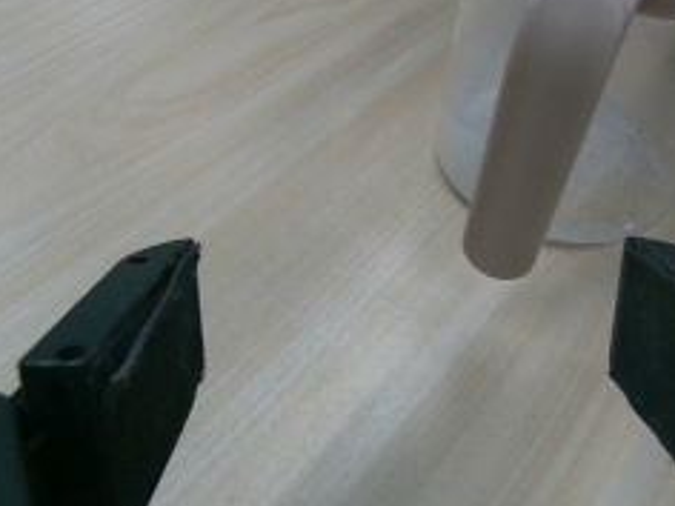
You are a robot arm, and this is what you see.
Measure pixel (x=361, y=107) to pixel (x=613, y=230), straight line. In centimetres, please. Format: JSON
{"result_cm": 9.8}
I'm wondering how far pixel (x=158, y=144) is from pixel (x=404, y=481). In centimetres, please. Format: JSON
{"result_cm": 13.8}
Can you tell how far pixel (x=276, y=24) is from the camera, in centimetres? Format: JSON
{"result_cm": 26.0}
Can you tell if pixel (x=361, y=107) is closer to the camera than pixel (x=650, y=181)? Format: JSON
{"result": false}
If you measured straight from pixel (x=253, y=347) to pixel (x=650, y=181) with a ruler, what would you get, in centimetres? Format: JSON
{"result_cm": 11.6}
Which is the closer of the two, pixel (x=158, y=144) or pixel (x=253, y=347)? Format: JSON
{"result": "pixel (x=253, y=347)"}
